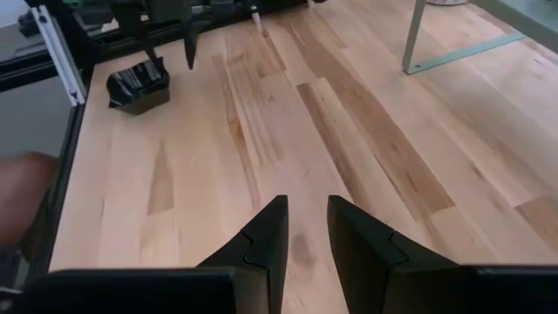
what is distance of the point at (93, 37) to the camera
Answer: Approximately 51.6 centimetres
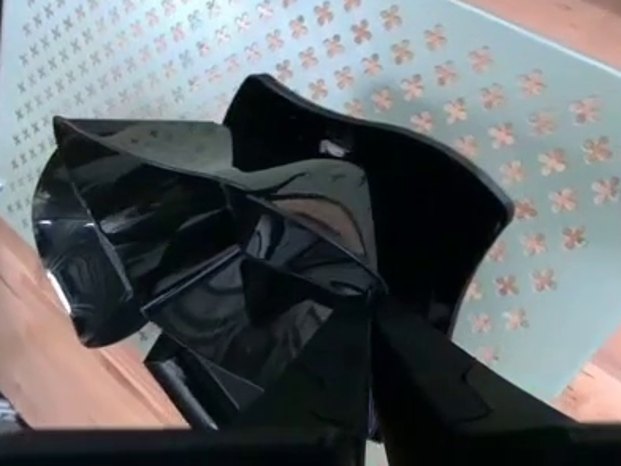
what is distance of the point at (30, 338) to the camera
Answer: Approximately 63.9 centimetres
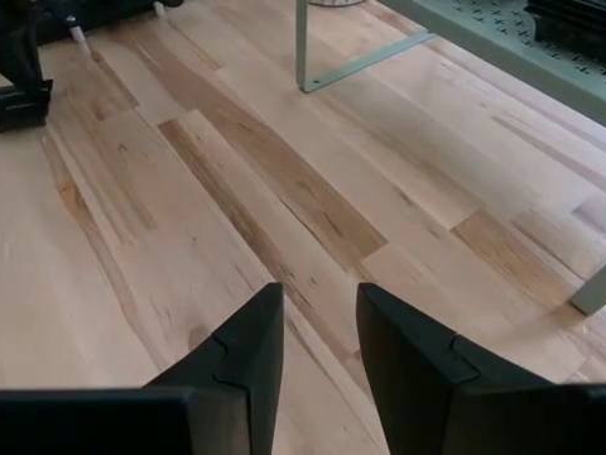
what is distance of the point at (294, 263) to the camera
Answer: Approximately 29.8 centimetres
